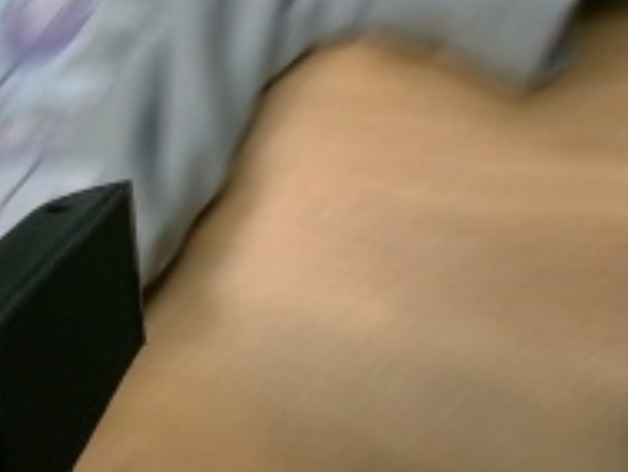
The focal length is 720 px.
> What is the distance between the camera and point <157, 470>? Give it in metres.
Approximately 0.130 metres.
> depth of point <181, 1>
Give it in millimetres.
Approximately 201 millimetres.
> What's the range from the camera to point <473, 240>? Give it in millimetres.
Approximately 137 millimetres.
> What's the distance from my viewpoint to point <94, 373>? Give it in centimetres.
Approximately 8.6 centimetres.
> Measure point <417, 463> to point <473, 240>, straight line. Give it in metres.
Approximately 0.043 metres.
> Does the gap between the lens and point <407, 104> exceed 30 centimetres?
No.
